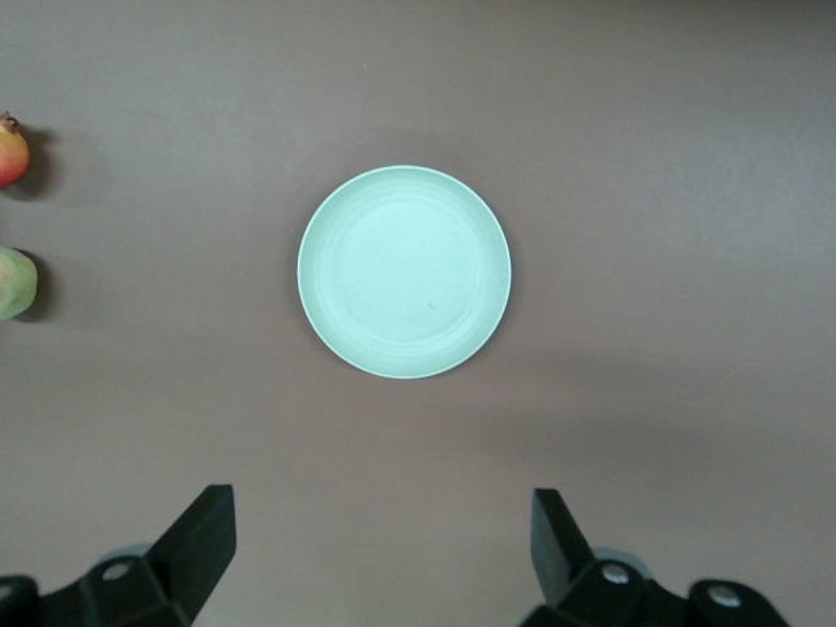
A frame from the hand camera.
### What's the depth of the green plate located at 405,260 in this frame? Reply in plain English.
The depth is 55.2 centimetres.

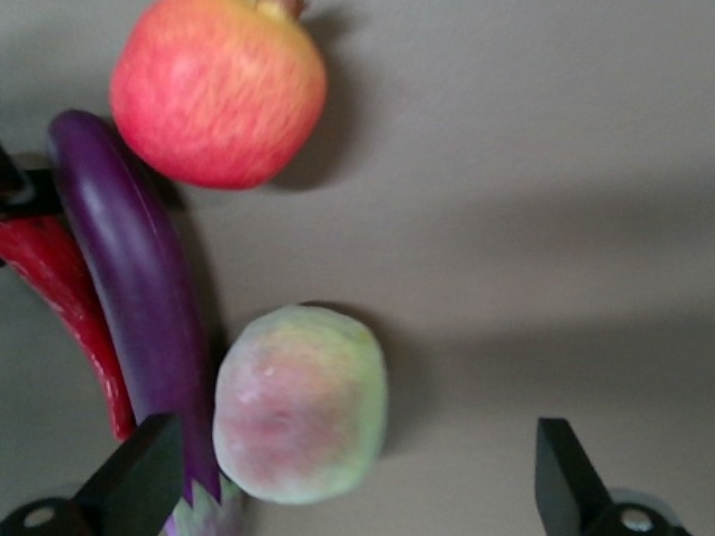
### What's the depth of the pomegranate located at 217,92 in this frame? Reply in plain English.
The depth is 20.7 centimetres.

